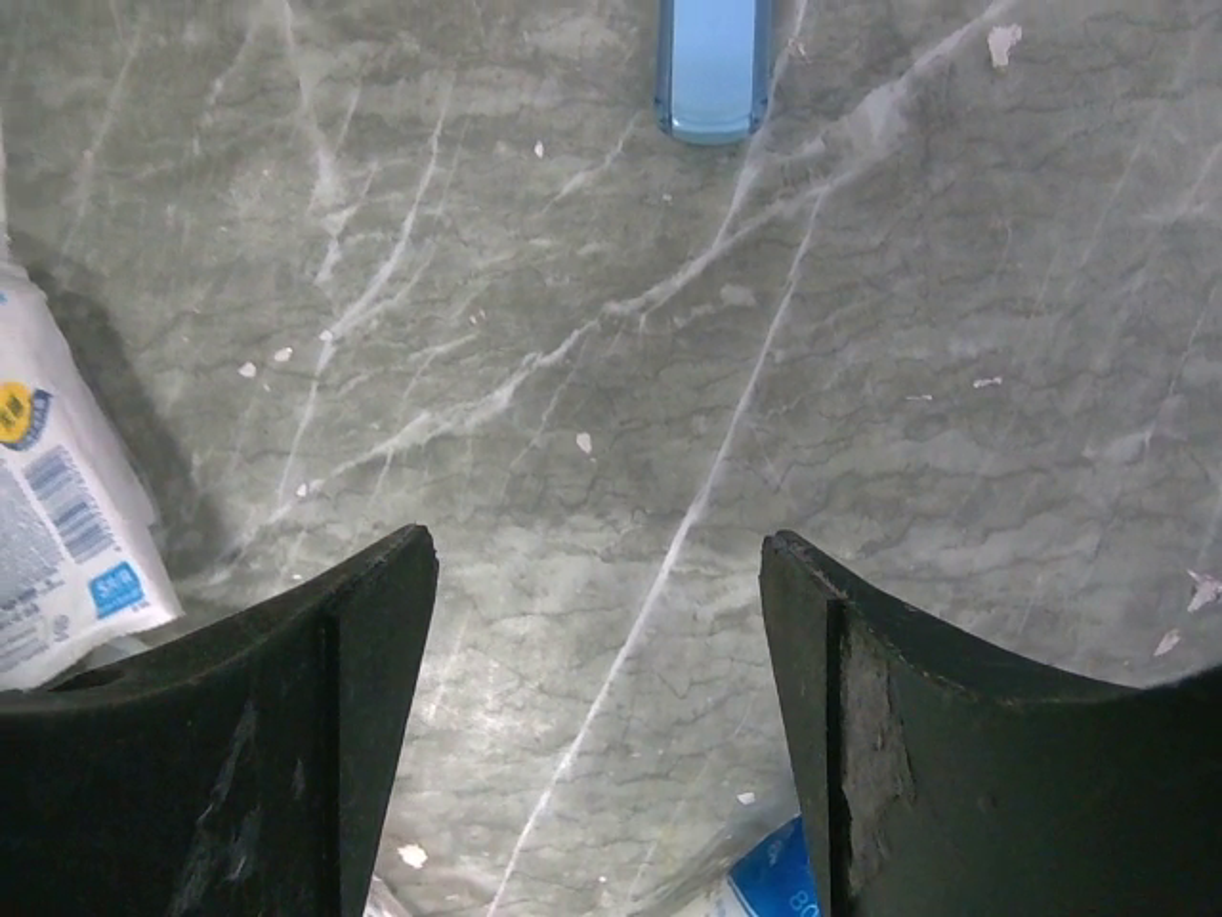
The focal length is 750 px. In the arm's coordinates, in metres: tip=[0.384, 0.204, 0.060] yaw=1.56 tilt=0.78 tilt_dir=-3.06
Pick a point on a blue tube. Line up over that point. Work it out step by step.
Blue tube: at (715, 42)
Spot straight below the gripper: (631, 496)
Gap right in the picture ~ 0.021 m
Gap up in the picture ~ 0.108 m
Picture right, in the arm's axes = (cos(yaw), sin(yaw)) = (cos(1.56), sin(1.56)) = (0.011, 1.000)
Picture up, in the arm's axes = (-sin(yaw), cos(yaw)) = (-1.000, 0.011)
Move = gap right * picture right + gap up * picture up = 0.021 * (0.011, 1.000) + 0.108 * (-1.000, 0.011) = (-0.108, 0.022) m
Goal = tip + move = (0.384, 0.204) + (-0.108, 0.022) = (0.276, 0.226) m
Length of the move = sqrt((-0.108)**2 + 0.022**2) = 0.110 m
Already lined up (within 0.02 m)? 0.110 >= 0.02, so no
